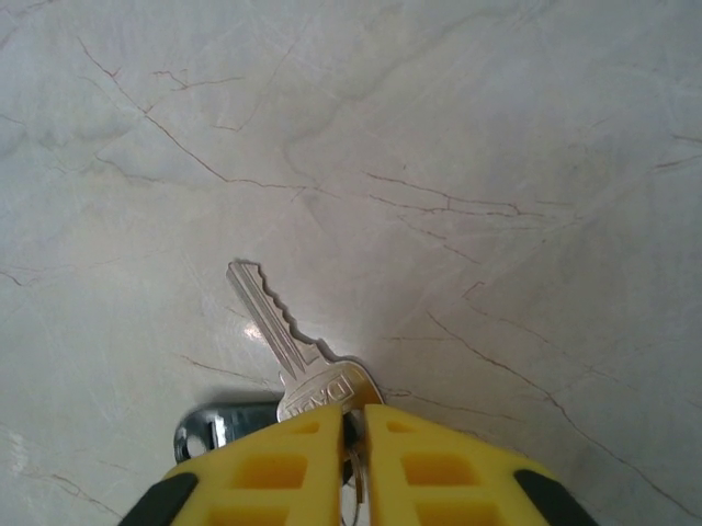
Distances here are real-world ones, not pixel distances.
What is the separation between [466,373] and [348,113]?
5.9 cm

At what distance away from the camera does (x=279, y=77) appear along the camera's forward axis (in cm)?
9.5

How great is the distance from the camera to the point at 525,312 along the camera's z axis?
8.2 centimetres

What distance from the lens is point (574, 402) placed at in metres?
0.081

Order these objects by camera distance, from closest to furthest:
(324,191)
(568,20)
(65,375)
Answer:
(568,20) < (324,191) < (65,375)

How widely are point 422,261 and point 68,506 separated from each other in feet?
0.480

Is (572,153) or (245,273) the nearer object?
(572,153)

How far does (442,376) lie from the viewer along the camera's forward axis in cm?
9.0

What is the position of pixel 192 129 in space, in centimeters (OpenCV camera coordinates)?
(-3.8, -3.3, 10.5)

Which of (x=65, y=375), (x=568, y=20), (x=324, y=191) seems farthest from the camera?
(x=65, y=375)

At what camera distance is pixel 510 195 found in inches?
3.18

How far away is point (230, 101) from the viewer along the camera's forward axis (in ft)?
0.329

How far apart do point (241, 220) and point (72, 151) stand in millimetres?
60

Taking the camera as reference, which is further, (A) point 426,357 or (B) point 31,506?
(B) point 31,506

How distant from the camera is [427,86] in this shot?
0.084 meters

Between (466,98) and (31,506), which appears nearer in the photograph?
(466,98)

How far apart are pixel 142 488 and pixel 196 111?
0.110 meters

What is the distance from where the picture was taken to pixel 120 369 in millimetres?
125

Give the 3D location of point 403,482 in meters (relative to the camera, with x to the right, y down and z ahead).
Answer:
(0.008, 0.031, 0.061)

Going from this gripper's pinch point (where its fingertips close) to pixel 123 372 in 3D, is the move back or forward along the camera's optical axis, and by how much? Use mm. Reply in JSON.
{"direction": "forward", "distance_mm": 32}

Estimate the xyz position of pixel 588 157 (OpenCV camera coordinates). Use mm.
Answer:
(43, -19, 75)

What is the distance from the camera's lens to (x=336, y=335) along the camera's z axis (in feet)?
0.321

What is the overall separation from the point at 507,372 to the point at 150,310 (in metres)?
0.092

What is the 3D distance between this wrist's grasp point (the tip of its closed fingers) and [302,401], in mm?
15

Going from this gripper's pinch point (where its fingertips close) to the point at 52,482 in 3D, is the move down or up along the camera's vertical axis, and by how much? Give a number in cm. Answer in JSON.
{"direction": "down", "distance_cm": 3.9}

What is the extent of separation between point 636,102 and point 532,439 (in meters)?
0.065

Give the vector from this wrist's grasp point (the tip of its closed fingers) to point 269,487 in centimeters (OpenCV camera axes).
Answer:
(-1.4, 0.3, -2.1)
